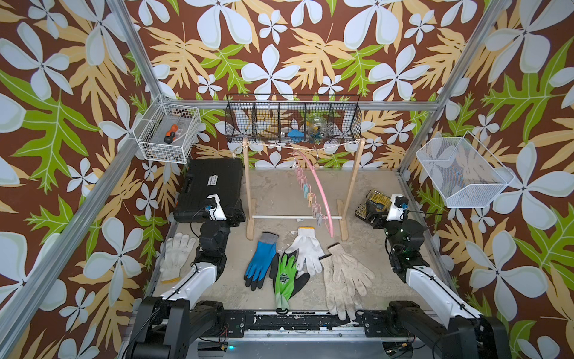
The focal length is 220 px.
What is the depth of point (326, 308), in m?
0.791
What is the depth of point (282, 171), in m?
1.230
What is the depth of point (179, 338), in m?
0.411
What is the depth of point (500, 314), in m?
0.683
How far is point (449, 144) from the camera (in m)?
0.909
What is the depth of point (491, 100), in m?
0.725
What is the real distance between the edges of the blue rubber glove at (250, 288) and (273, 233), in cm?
23.3
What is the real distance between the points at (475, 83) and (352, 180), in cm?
56.5
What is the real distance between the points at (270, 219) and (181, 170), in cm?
55.5
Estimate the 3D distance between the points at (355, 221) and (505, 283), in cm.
51.2
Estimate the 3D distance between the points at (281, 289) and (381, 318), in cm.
36.6
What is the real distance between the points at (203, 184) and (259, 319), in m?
0.652
